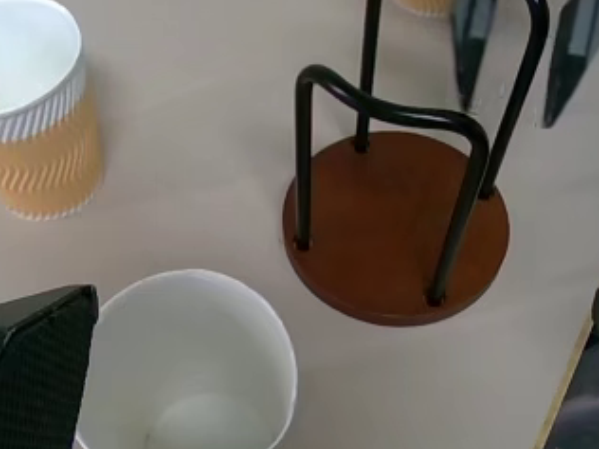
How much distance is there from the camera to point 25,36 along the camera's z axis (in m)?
0.333

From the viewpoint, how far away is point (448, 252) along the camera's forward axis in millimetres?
291

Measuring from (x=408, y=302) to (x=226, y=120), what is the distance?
14.2cm

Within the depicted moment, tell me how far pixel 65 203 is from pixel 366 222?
0.475 ft

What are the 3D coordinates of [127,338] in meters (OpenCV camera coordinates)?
(-0.057, 0.038, 0.247)

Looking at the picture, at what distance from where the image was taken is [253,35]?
1.421 ft

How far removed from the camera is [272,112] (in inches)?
15.72

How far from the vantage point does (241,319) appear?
24.9cm

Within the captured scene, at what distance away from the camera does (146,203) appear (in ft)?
1.210

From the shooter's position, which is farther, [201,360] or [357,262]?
[357,262]

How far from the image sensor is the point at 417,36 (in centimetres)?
42.9

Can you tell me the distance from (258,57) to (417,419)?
0.220 meters

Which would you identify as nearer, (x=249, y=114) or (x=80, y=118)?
(x=80, y=118)

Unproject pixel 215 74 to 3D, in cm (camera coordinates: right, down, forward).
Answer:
(-4.7, -8.3, 41.5)

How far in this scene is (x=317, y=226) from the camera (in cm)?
35.0

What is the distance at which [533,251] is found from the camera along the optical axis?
35.1 cm

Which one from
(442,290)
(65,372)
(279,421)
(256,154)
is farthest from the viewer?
(256,154)

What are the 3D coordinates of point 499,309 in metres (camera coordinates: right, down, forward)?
(0.088, 0.038, 0.335)

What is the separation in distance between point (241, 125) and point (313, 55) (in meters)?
0.063

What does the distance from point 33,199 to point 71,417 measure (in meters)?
0.276

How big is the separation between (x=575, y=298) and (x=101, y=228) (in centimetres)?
22.2

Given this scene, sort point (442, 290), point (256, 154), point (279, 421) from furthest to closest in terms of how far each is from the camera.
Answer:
point (256, 154) → point (442, 290) → point (279, 421)

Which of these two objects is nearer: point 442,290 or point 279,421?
point 279,421
